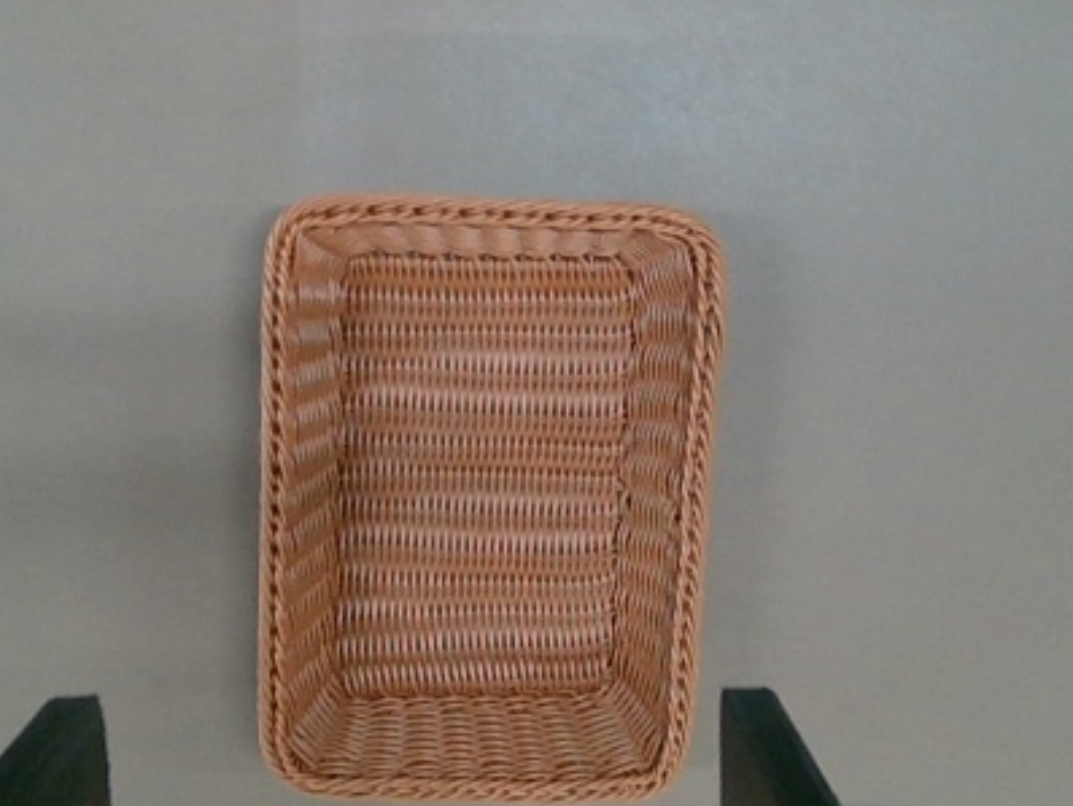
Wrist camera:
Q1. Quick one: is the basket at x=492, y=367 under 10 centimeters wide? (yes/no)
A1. no

